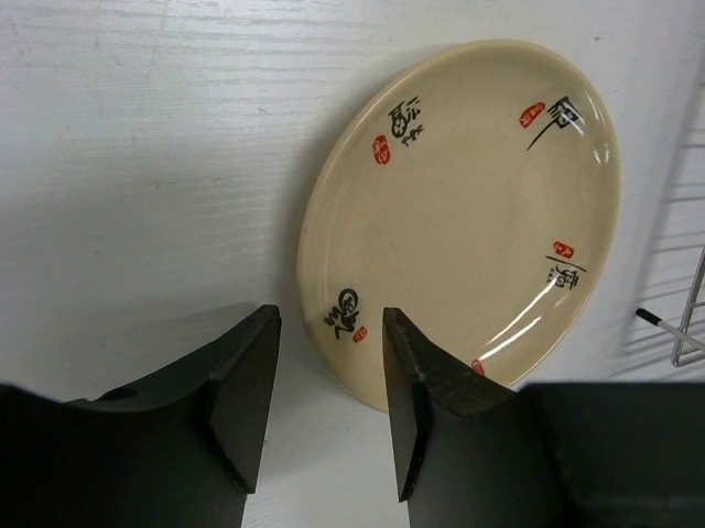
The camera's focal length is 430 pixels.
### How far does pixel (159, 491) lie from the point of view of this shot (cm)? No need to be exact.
6

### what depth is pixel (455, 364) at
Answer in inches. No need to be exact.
4

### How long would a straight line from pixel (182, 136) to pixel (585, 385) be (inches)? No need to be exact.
5

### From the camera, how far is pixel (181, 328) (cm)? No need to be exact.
15

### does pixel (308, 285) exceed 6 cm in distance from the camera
Yes

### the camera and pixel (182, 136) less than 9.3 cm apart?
No

